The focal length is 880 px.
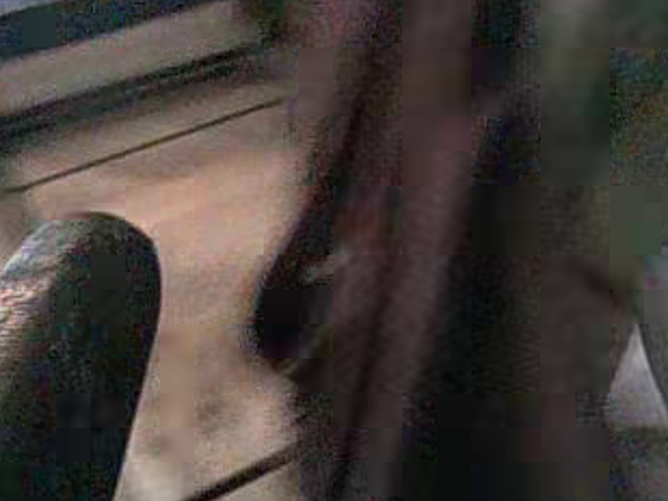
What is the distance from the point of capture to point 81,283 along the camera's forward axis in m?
0.079

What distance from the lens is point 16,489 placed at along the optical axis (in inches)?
2.51

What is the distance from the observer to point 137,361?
0.091 metres

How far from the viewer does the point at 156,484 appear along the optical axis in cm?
98.9

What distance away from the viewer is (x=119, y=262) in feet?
0.289

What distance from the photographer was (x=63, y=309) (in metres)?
0.075

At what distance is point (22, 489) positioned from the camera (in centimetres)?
6.4
